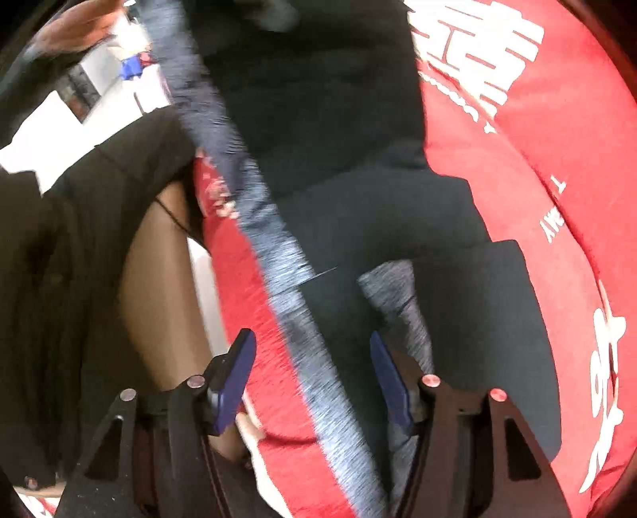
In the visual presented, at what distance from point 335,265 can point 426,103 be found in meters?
0.376

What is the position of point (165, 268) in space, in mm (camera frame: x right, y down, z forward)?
(-197, -5, 285)

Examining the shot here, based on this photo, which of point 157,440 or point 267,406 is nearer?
point 157,440

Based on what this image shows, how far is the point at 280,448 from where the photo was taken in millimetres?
171

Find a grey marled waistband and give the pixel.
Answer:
(287,259)

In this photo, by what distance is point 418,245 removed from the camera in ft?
0.617

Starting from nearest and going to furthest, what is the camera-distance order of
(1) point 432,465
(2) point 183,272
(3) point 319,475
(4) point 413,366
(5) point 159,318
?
(1) point 432,465 → (4) point 413,366 → (3) point 319,475 → (5) point 159,318 → (2) point 183,272

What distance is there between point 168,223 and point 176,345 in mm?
180

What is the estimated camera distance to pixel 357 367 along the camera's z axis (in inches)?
6.51

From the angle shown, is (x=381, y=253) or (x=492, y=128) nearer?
(x=381, y=253)

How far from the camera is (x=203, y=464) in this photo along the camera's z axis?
0.041 m

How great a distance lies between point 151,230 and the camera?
11.62 inches

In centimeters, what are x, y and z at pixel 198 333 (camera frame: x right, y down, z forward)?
(-14.2, 7.6, 27.4)

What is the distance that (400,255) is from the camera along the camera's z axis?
187 mm

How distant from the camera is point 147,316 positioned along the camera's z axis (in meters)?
0.247

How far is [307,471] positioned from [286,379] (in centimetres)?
8.8

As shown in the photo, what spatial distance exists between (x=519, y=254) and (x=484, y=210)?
10.2 centimetres

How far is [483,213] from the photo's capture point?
0.756 ft
